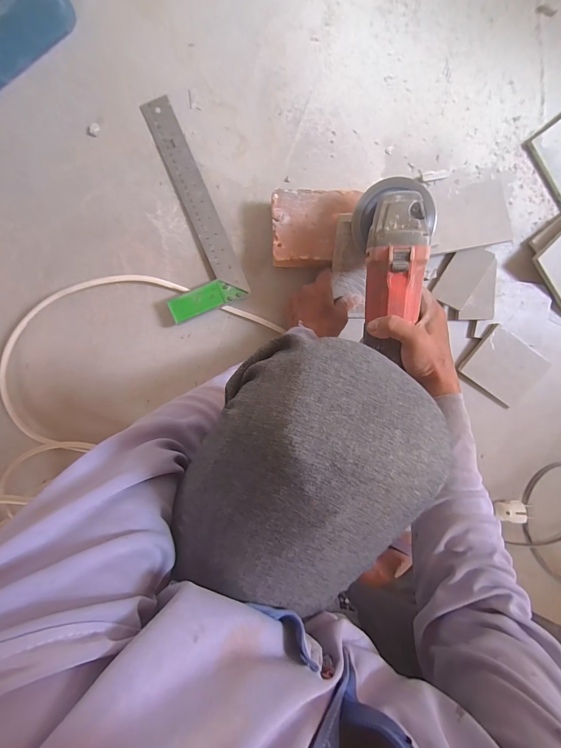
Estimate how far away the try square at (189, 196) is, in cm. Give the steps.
Edges: (140, 106), (222, 307)
Physical span ≈ 32.2 cm
Apparent span = √((222 - 140)² + (307 - 106)²) = 217 px
Focal length ≈ 320 px
Distance = focal length · physical span / apparent span = 320 · 32.2 / 217 = 47.5 cm
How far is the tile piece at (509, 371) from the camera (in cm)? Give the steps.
Edges: (474, 347), (530, 389)
Physical span ≈ 11.5 cm
Apparent span = √((530 - 474)² + (389 - 347)²) = 70 px
Distance = focal length · physical span / apparent span = 320 · 11.5 / 70 = 52.6 cm
